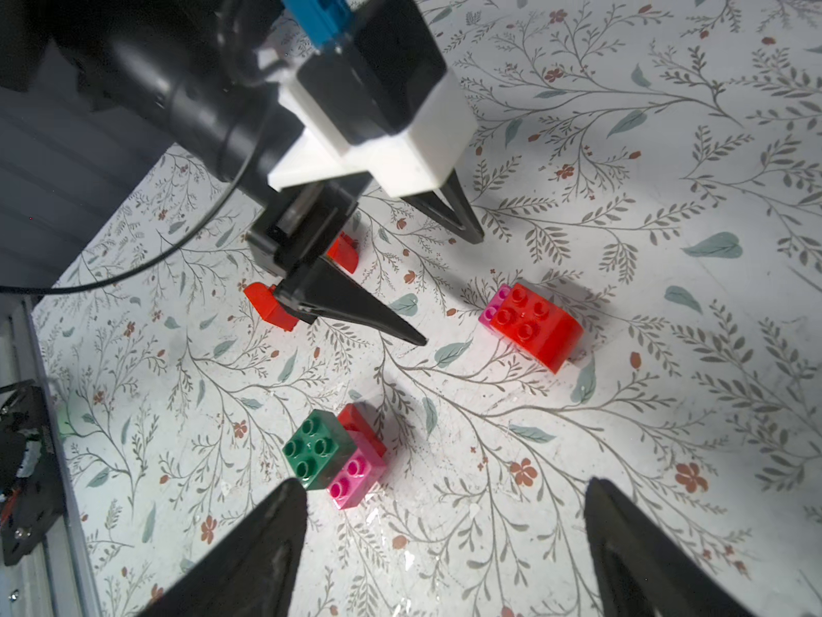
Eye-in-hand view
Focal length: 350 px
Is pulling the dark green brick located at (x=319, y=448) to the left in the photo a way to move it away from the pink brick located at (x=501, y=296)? yes
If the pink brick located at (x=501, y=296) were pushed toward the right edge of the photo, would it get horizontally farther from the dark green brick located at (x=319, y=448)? yes
